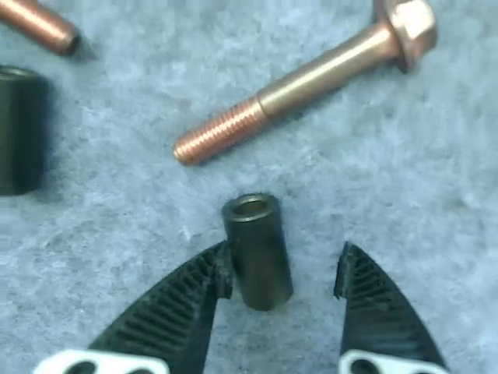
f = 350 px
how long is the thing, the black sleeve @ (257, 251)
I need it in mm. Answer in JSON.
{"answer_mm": 39}
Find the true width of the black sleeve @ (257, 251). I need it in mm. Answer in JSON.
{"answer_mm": 17}
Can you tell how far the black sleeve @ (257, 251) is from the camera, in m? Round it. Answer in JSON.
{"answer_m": 0.10}
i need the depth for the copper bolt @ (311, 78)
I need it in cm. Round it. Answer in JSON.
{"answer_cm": 9}
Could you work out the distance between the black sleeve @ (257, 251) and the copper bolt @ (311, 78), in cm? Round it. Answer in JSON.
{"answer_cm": 5}
